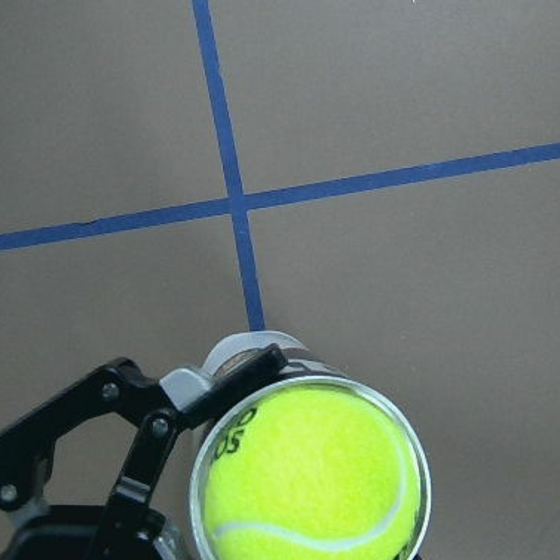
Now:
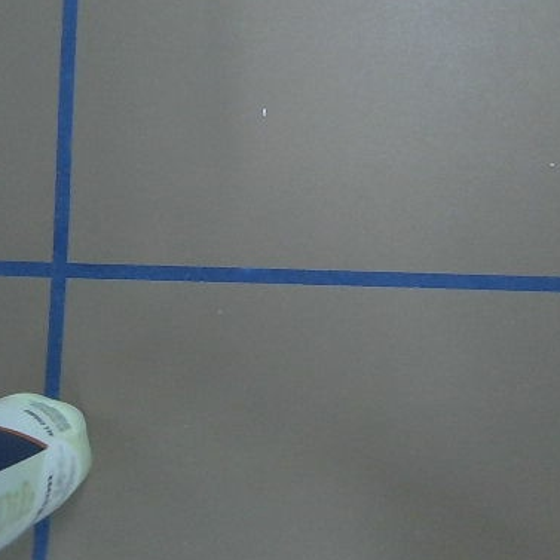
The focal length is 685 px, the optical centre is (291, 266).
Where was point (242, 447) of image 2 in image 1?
[463, 348]
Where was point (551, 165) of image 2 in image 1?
out of view
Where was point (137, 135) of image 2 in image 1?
[288, 49]
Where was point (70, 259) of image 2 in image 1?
[246, 191]
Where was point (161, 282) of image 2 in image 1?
[344, 196]
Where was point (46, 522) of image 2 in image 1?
hidden
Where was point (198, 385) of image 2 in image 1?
[404, 294]
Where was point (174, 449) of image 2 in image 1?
[393, 363]
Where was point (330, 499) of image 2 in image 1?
out of view
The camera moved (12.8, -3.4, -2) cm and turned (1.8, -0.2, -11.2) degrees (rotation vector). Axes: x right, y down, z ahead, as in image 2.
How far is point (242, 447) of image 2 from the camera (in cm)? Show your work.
In image 1: (463, 348)
Lens distortion: small
With the camera's turn undone = (463, 348) rotated by (-1.8, 0.2, 11.2) degrees = (445, 402)
Parallax in x = 445 - 242 = 203 px
Pixels from centre = 445 - 291 = 154 px
Depth = (focal length * move right - pixels from centre * move ahead) / parallax = (685 * 12.8 - 154 * (-2)) / 203 = (8768 - (-308)) / 203 = 9076 / 203 = 44.7 cm
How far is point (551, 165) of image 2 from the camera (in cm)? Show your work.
In image 1: out of view, so can't triangulate
Depth by eye ~ 45.9 cm
